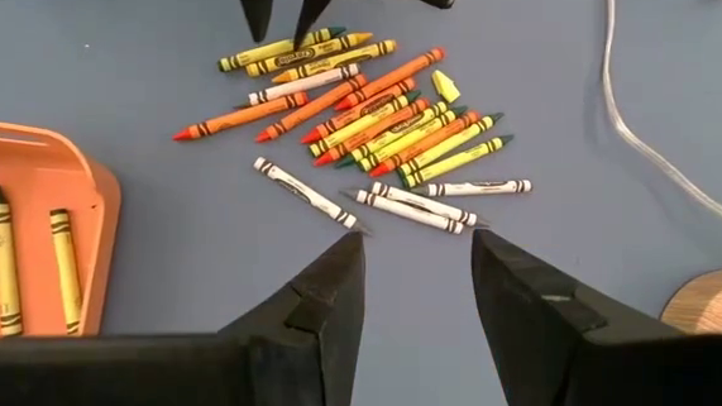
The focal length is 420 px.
(1) If we only count the gripper's forward direction, how far is the orange tray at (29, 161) from the fingertips in inches?
Solution: ~5.6 in
(2) Figure out the distance from the fingertips to the yellow crayon at (60, 219). (Unit: inches)
Solution: ~9.8 in
(3) The orange tray, left of the hand or right of it?
Solution: left
